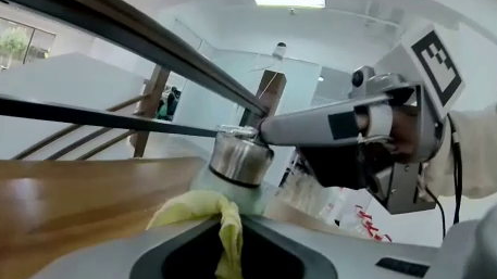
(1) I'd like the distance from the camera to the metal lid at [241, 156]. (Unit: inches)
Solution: 5.0 in
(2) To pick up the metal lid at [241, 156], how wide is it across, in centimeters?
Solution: 4.8 cm
